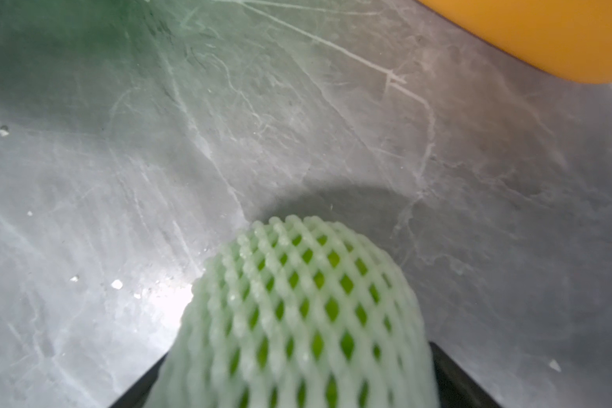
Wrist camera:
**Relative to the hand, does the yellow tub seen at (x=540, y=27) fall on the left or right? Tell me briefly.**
Easy: right.

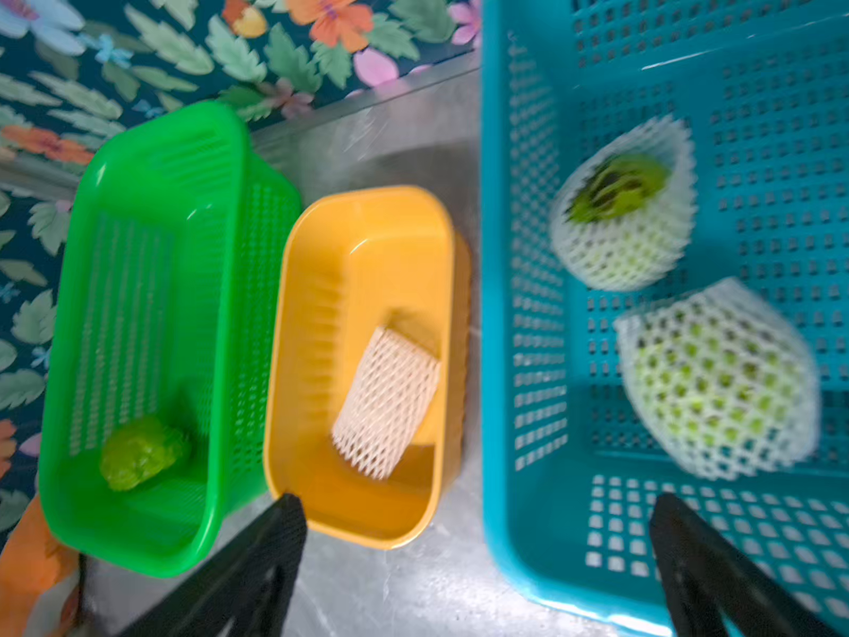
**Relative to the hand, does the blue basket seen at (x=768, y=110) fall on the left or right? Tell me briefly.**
Easy: right.

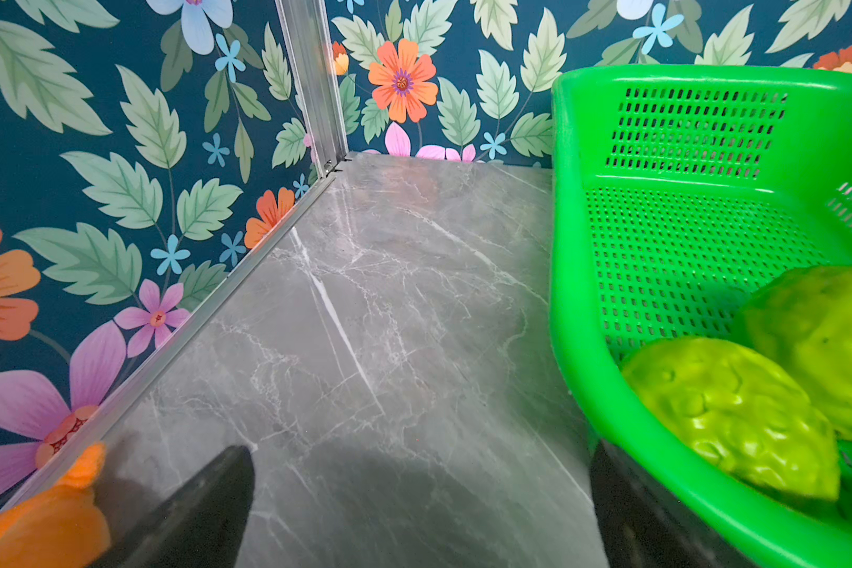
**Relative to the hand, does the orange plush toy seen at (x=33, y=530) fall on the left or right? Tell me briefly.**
Easy: left.

